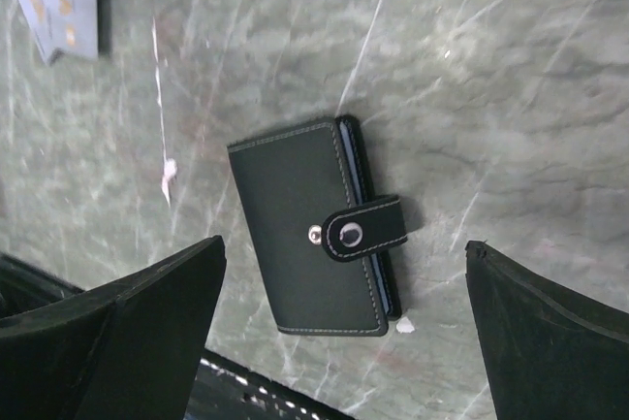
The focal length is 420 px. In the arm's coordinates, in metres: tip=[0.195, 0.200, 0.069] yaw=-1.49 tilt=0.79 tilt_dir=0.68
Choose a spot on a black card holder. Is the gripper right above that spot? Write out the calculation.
Black card holder: pixel (326, 228)
Spot straight below the gripper: (385, 222)
Gap right in the image ~ -0.017 m
Gap up in the image ~ 0.000 m
Image right, in the arm's axes = (cos(yaw), sin(yaw)) = (cos(-1.49), sin(-1.49)) = (0.081, -0.997)
Image up, in the arm's axes = (-sin(yaw), cos(yaw)) = (0.997, 0.081)
Move = gap right * image right + gap up * image up = -0.017 * (0.081, -0.997) + 0.000 * (0.997, 0.081) = (-0.001, 0.017) m
Goal = tip + move = (0.195, 0.200) + (-0.001, 0.017) = (0.194, 0.217) m
Length of the move = sqrt((-0.001)**2 + 0.017**2) = 0.017 m
Lined up (within 0.02 m)? 0.017 < 0.02, so yes
